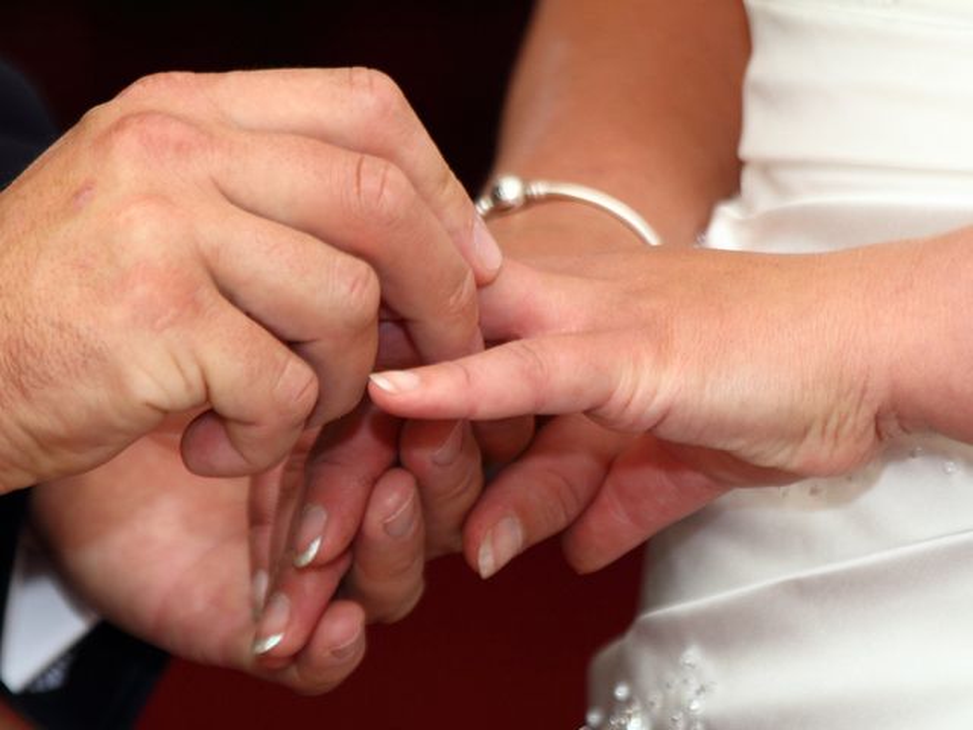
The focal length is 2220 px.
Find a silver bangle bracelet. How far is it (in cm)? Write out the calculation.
Location: (552, 190)
Endpoints: (490, 189), (657, 233)
Apparent size = sqrt((657 - 490)^2 + (233 - 189)^2) = 173 px
Real size ≈ 5.0 cm
Distance = focal length * real size / apparent size = 2220 * 5.0 / 173 = 64.2 cm
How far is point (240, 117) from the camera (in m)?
0.51
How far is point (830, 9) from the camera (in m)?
0.60
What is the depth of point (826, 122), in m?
0.59
